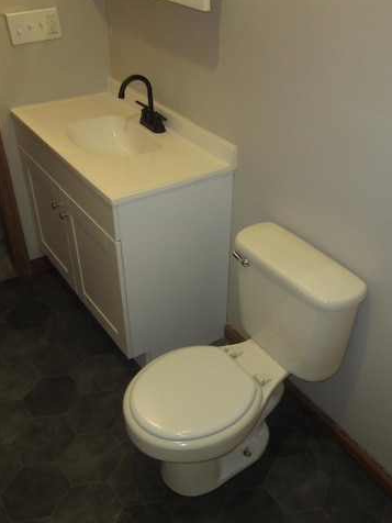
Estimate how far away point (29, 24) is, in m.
1.930
